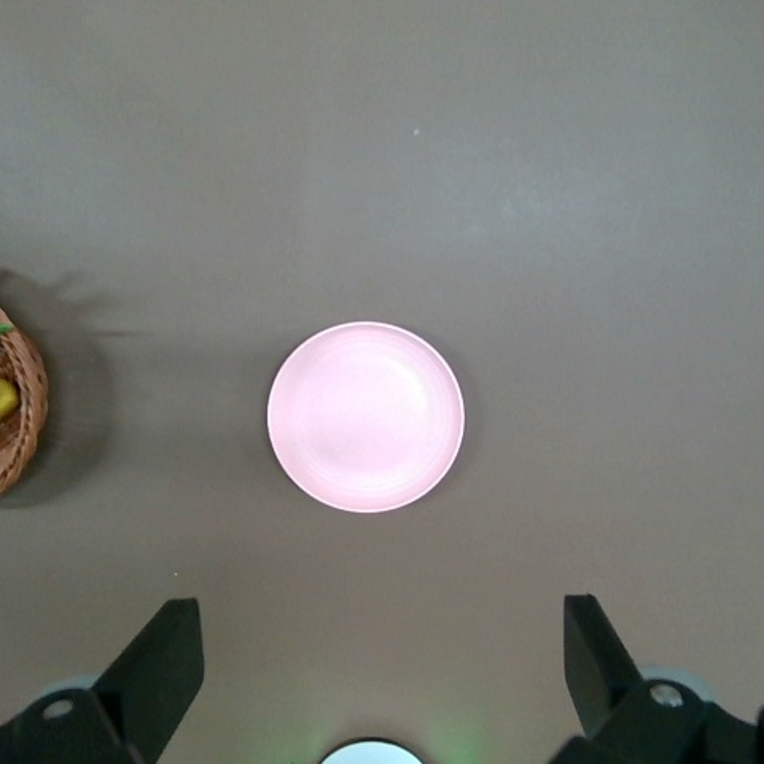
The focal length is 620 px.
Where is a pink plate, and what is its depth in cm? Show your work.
Pixel: (368, 416)
Endpoints: (268, 417), (465, 417)
Span in pixels = 465 − 268 = 197 px
Actual span ≈ 19.9 cm
Depth = focal length × actual span ÷ span in pixels = 620 × 19.9 ÷ 197 = 62.6 cm
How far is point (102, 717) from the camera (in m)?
0.10
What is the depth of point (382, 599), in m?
0.68
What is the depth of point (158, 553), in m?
0.66
